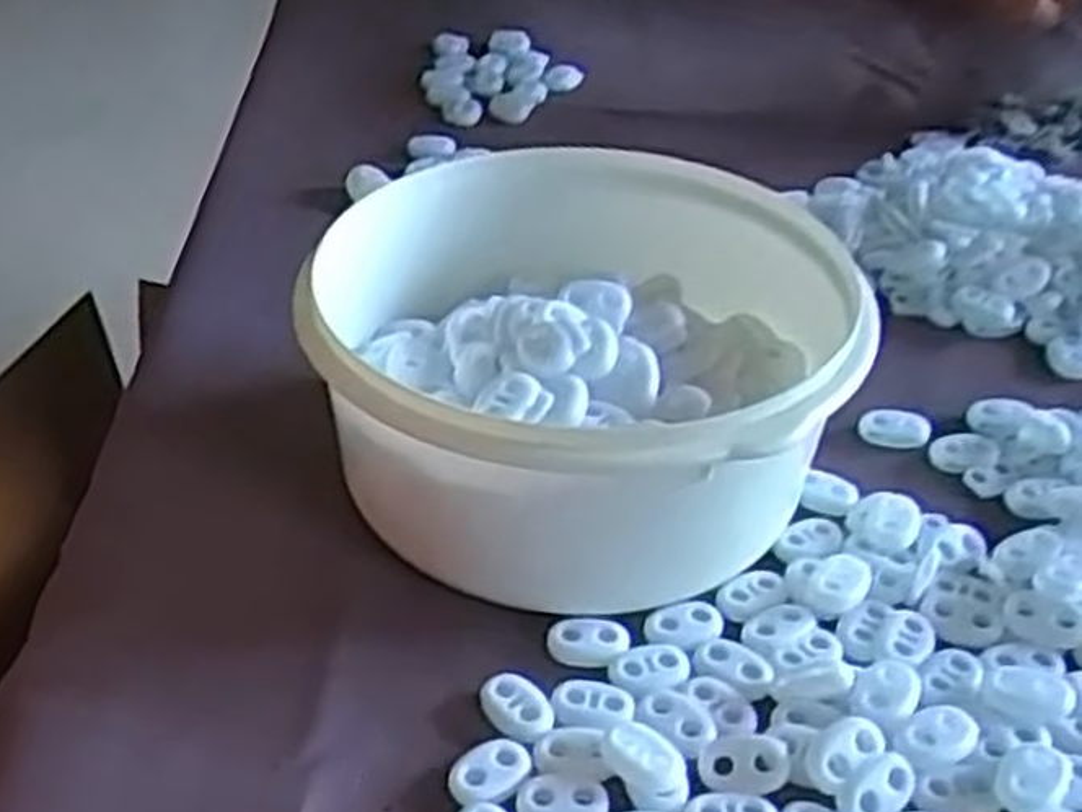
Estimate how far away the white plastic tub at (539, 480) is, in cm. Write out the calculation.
Edge pixels: (295, 330), (883, 330)
Physical span ≈ 17.9 cm
Span in pixels = 883 − 295 = 588 px
Focal length ≈ 1260 px
Depth = focal length × physical span ÷ span in pixels = 1260 × 17.9 ÷ 588 = 38.4 cm
